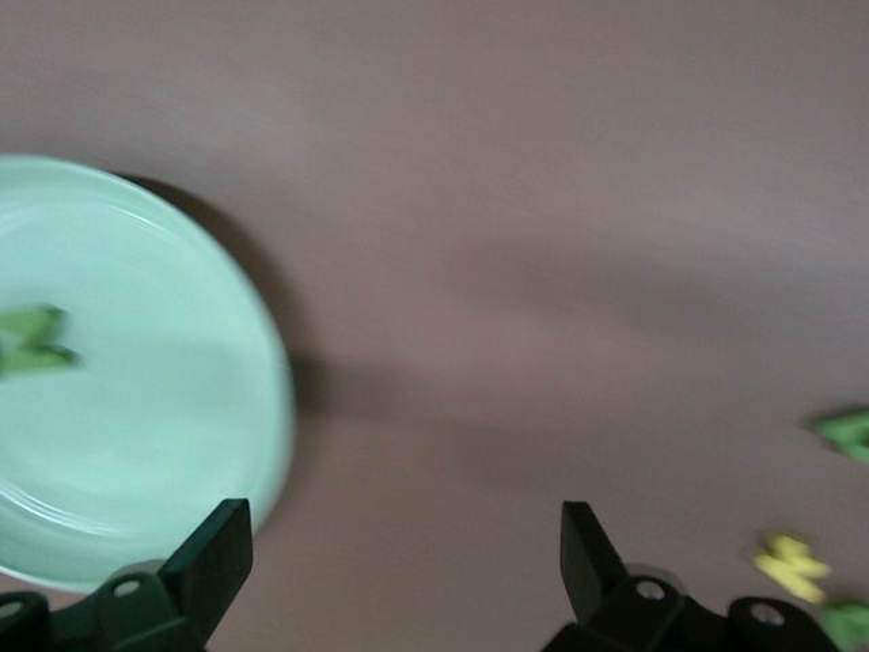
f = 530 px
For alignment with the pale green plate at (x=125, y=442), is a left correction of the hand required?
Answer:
yes
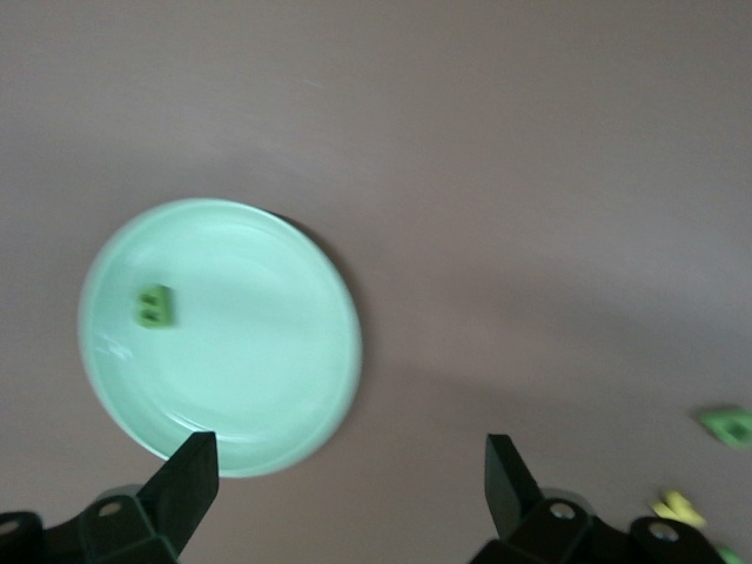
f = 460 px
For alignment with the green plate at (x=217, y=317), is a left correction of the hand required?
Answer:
yes
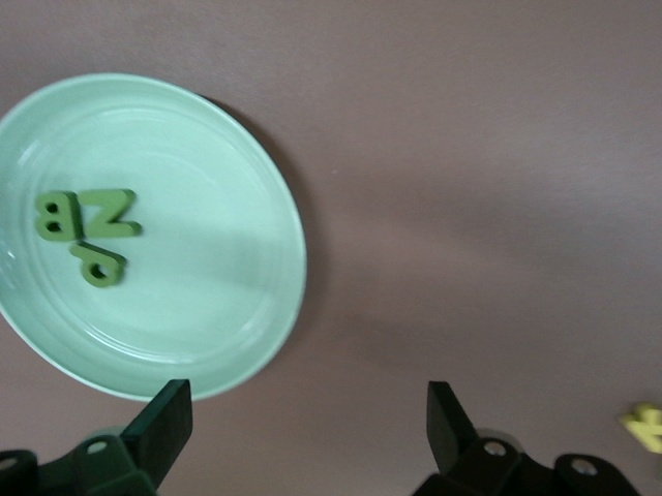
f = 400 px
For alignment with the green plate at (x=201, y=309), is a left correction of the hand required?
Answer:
yes
